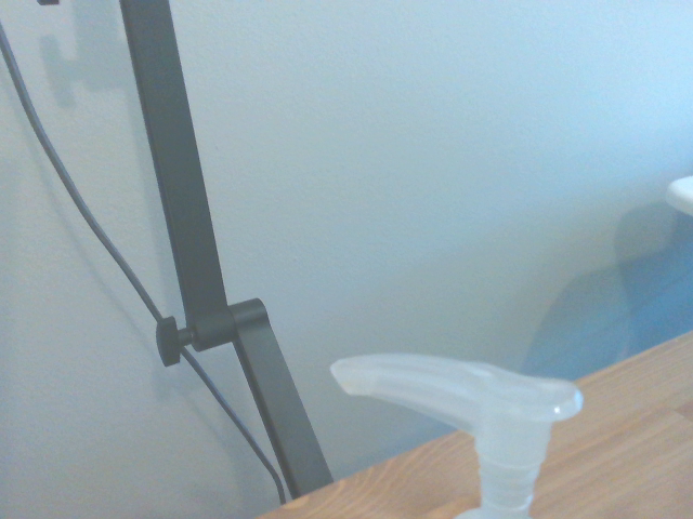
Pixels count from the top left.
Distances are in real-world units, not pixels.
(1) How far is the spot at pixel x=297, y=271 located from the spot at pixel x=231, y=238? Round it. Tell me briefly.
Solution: Straight line: 9 centimeters.
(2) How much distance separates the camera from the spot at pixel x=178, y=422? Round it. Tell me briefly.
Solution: It's 70 centimeters away.
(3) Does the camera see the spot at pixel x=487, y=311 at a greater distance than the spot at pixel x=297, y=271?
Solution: Yes
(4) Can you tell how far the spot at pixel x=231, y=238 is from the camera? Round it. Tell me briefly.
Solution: I'd estimate 64 centimeters.
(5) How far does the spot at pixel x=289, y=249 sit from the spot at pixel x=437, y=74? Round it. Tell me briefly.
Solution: I'd say 24 centimeters.
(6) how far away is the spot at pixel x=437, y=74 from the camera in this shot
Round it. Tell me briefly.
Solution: About 68 centimeters.
